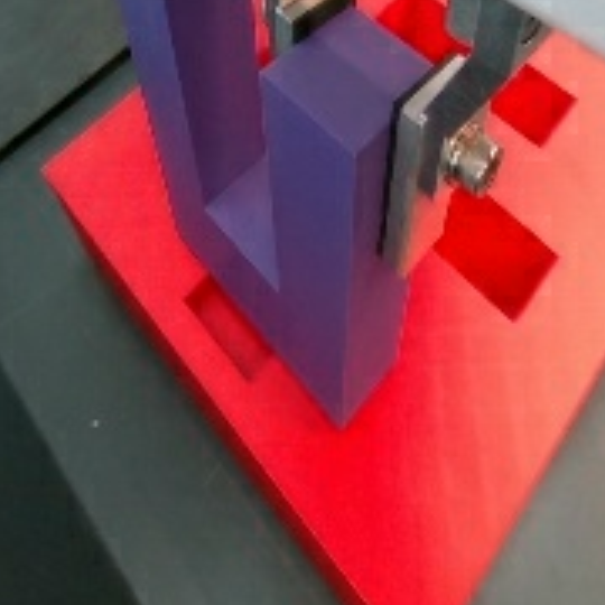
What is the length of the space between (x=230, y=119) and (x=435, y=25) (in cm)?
16.5

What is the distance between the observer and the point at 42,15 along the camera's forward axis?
33.5cm

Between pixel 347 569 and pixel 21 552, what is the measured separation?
11.6 cm

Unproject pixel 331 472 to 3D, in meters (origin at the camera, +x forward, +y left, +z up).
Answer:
(0.185, -0.010, -0.045)

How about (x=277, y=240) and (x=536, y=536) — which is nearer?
(x=277, y=240)

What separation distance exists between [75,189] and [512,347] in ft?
0.649

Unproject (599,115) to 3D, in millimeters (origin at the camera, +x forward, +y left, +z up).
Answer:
(243, -142, 67)

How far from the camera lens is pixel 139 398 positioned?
260 millimetres

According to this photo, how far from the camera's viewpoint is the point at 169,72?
6.43 inches

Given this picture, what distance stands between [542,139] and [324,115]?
0.695 feet

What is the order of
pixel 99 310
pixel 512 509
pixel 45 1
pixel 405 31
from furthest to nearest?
pixel 45 1, pixel 405 31, pixel 99 310, pixel 512 509

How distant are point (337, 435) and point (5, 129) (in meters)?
0.268

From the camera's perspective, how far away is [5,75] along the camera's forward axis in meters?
0.329

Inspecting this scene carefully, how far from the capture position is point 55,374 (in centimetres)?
26.9

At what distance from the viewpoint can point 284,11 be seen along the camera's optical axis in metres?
0.126

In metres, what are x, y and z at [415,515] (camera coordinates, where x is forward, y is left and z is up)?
(0.177, -0.038, -0.054)

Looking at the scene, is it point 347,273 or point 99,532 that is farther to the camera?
point 99,532

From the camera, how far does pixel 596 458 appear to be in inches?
9.12

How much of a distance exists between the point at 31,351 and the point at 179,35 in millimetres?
177

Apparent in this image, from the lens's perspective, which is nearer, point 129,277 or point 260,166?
point 260,166

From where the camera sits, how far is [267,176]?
0.655 ft

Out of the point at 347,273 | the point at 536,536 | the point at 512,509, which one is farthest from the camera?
the point at 536,536

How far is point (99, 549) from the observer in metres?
0.228
